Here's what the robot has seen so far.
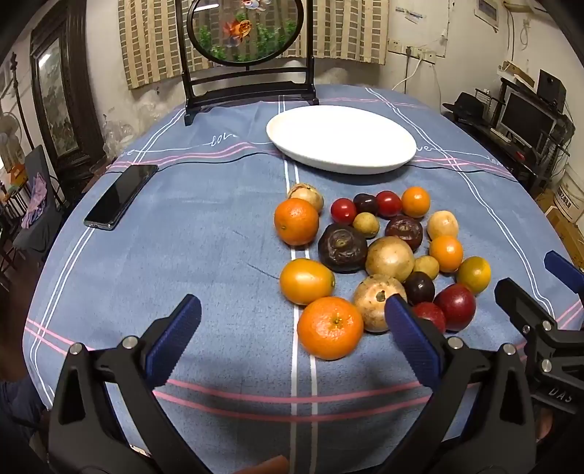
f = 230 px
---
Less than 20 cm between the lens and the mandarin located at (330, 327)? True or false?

True

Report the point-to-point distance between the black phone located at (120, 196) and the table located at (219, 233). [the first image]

20.8 cm

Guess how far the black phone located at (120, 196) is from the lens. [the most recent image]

27.8 cm

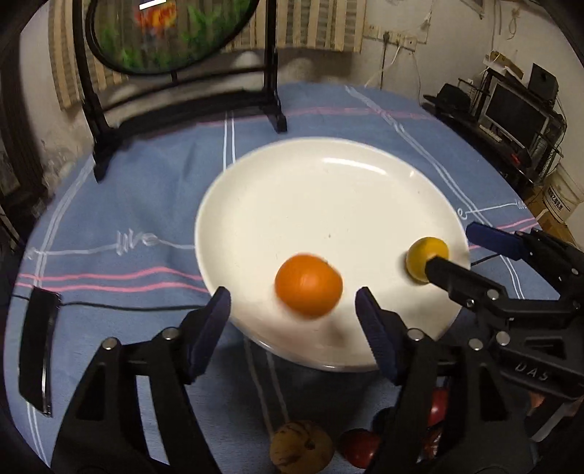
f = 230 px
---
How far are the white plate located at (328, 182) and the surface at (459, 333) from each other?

21.2 cm

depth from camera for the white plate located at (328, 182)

25.0 cm

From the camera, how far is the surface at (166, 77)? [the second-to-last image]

87.3 cm

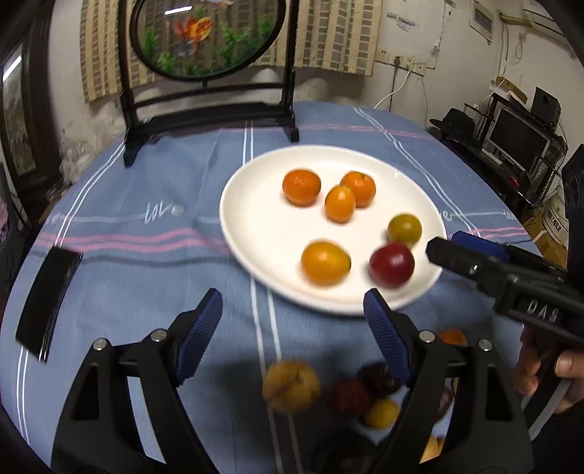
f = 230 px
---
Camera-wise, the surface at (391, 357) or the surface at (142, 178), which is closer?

The surface at (391, 357)

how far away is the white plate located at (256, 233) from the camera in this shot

22.6 cm

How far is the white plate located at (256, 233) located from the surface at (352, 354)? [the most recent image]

14.6 cm

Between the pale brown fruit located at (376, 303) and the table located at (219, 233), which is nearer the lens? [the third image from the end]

The pale brown fruit

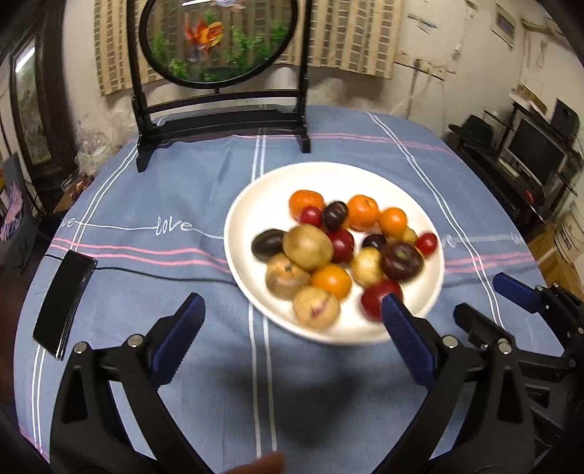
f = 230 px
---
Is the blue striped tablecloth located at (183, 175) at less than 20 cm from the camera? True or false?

False

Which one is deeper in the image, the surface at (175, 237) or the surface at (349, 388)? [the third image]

The surface at (175, 237)

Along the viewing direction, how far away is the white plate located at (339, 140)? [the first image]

36.7 cm

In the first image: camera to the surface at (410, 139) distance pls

32.9 cm

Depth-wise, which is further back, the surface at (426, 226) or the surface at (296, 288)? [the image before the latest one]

The surface at (426, 226)

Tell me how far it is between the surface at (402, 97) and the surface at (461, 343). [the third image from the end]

62.2 cm

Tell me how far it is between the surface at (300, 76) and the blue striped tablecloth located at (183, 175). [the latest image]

29.0 cm

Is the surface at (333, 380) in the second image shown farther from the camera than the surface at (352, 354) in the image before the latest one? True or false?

False

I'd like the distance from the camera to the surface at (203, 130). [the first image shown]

43.3 cm

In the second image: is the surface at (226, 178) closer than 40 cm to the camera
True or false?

True

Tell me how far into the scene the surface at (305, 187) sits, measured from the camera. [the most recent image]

31.3 cm

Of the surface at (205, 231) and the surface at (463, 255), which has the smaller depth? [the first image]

The surface at (463, 255)

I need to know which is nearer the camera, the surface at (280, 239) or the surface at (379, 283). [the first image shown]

The surface at (379, 283)

